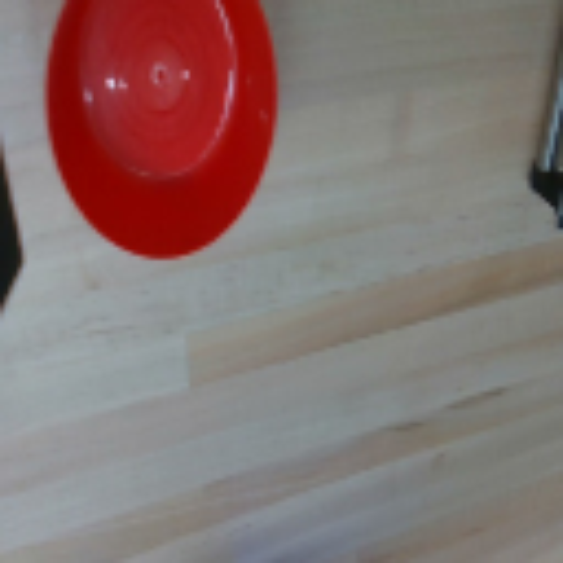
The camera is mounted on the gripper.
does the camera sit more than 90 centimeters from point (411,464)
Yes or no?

no

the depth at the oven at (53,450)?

This image doesn't seem to have an oven in it.

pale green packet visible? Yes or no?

no

